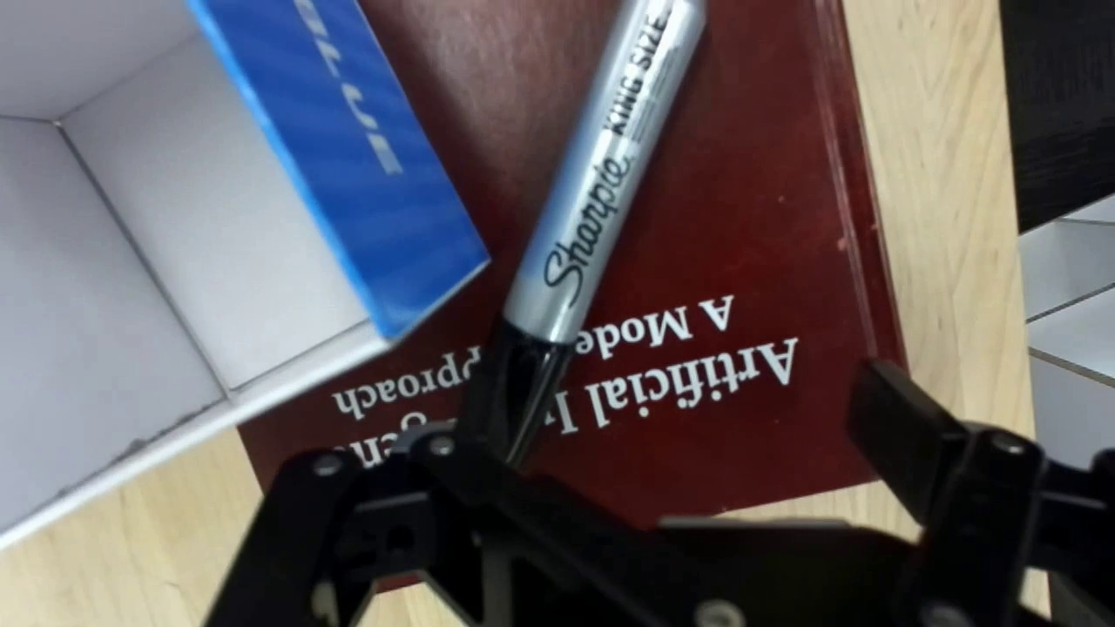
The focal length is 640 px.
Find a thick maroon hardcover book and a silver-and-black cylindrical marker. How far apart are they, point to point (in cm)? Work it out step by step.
Thick maroon hardcover book: at (741, 316), depth ≈ 17.8 cm
Silver-and-black cylindrical marker: at (543, 275), depth ≈ 15.8 cm
Offset across the image ≈ 5.5 cm
Depth offset = 17.8 - 15.8 = 2.0 cm
Straight-line distance = sqrt(offset across the image^2 + depth offset^2) = sqrt(5.5^2 + 2.0^2) = 5.9 cm
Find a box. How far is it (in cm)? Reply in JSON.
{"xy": [238, 233], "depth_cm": 18.5}
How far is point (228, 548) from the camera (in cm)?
24.1
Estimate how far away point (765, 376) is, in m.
0.18
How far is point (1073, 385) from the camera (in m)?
0.67
